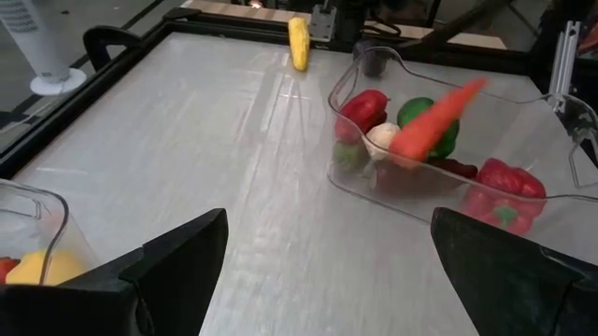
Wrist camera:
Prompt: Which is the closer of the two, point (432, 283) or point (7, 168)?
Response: point (432, 283)

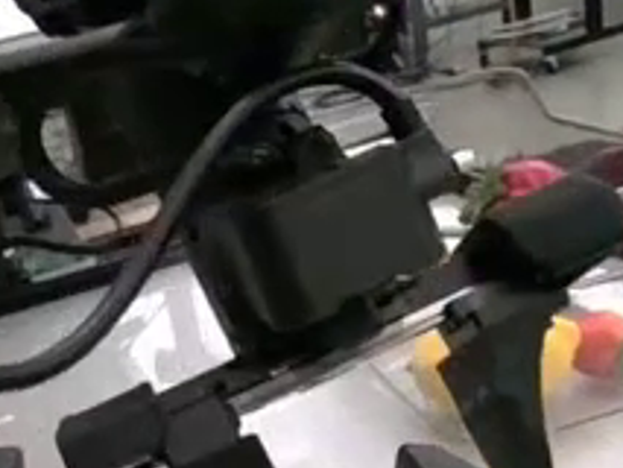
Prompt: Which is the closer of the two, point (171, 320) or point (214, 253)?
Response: point (214, 253)

